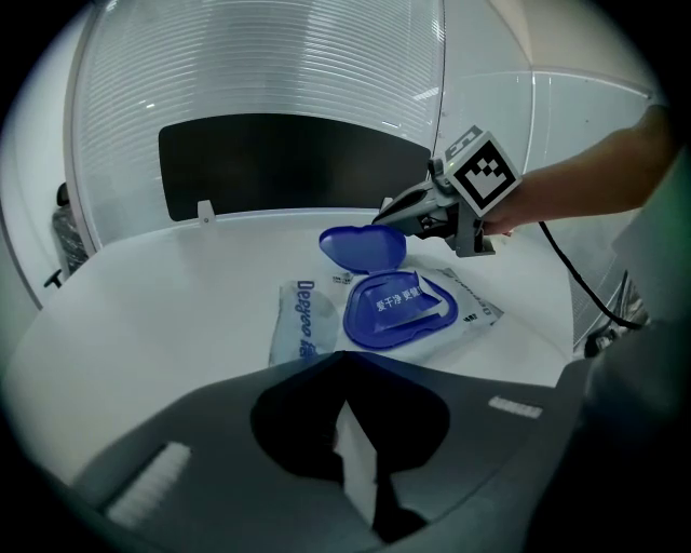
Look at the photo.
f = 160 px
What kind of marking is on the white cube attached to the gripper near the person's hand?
A black-and-white square fiducial marker
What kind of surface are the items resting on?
They are resting on a smooth white tabletop.
how far away is pixel 287,146 from pixel 283,149
Give it in meters.
Just about 0.013 m.
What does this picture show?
A person's arm works a gray hand-held gripper beside a wipes package with an open blue lid on a white table, with another gripper in the foreground.
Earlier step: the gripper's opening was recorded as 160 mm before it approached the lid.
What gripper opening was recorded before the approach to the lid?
160 mm
For this image, determine the depth of pixel 283,149. Give it in meters.
Looks like 0.309 m.
As seen in the photo, which lies farther from the camera: the black screen at 293,163 or pixel 274,252?
Looks like the black screen at 293,163.
